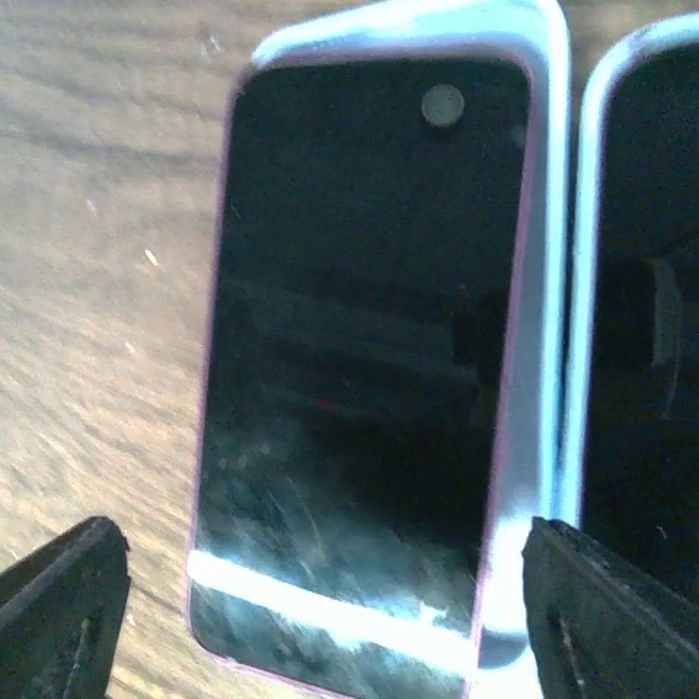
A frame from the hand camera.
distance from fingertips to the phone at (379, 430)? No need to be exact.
0.04 metres in a straight line.
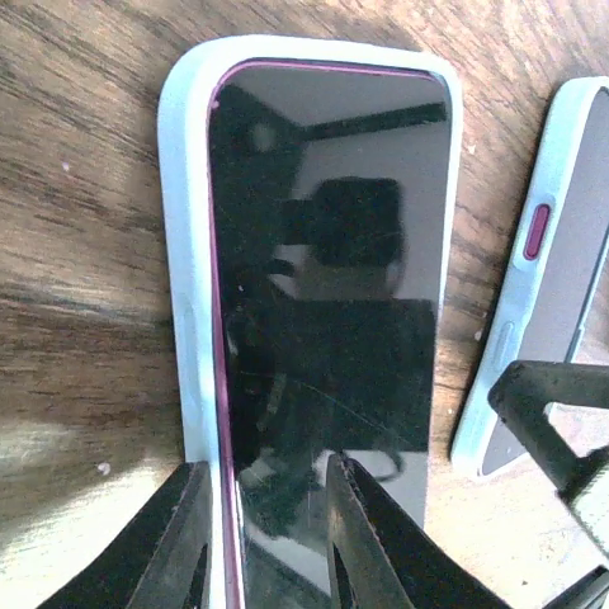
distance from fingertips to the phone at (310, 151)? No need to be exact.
0.06 metres in a straight line.
